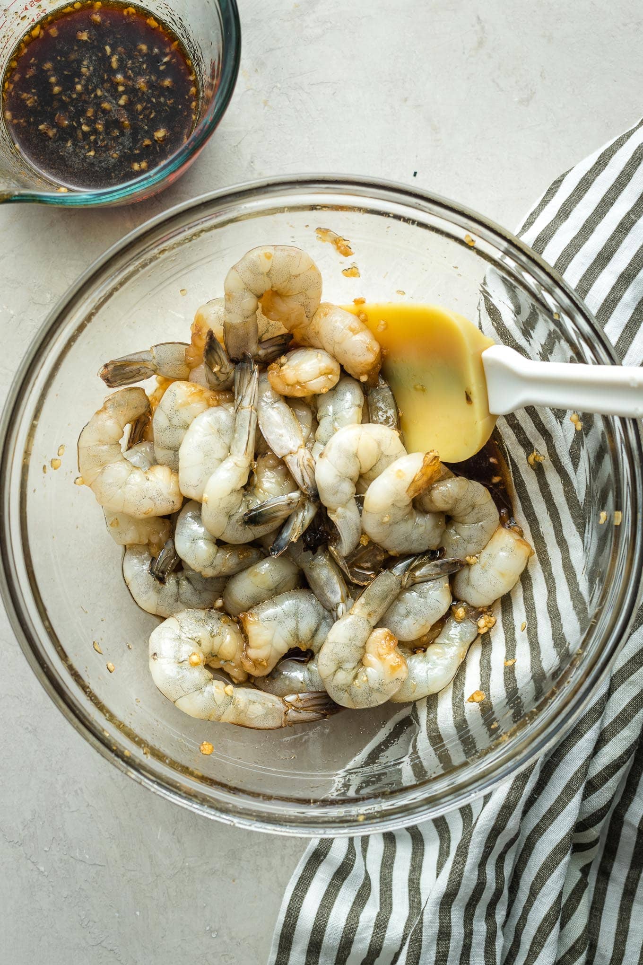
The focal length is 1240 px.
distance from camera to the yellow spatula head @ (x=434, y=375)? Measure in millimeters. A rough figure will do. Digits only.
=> 447
